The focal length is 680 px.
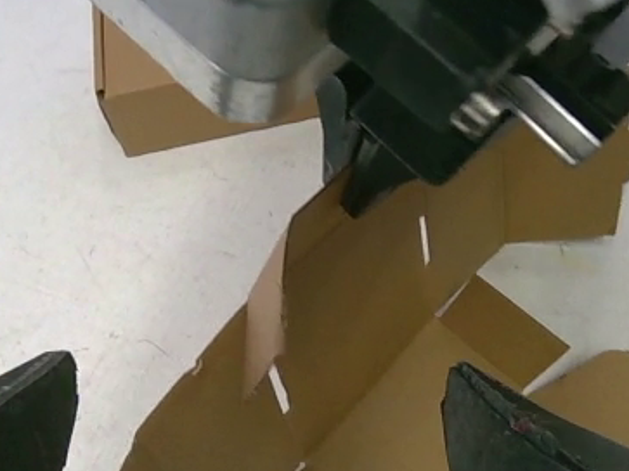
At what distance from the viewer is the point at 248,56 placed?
0.075m

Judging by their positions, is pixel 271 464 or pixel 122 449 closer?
pixel 271 464

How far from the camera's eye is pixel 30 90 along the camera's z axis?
0.476m

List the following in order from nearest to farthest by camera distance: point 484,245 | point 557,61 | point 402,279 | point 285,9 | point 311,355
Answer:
point 285,9
point 557,61
point 311,355
point 402,279
point 484,245

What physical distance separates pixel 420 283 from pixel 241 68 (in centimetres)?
26.1

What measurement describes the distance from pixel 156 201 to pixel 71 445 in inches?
6.10

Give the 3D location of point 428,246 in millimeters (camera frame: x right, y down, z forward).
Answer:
(52, 6, 318)

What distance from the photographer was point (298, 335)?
0.863 ft

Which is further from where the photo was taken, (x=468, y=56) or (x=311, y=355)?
(x=311, y=355)

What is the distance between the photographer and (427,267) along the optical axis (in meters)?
0.325

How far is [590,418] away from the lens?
32.6 centimetres

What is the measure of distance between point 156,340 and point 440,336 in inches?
6.05

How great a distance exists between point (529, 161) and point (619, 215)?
85mm

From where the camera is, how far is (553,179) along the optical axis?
1.157 feet

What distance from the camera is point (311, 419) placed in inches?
11.74

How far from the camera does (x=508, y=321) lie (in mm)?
349

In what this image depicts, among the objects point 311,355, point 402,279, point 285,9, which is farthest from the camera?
point 402,279

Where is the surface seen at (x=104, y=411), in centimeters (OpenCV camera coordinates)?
(-11.2, 9.4, 35.1)

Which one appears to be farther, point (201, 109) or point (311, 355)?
point (201, 109)

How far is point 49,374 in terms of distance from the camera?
5.10 inches

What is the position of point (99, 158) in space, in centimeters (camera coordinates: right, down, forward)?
(-13.9, -5.0, 44.1)

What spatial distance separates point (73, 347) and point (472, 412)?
299mm

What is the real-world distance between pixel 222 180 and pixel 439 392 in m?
0.186
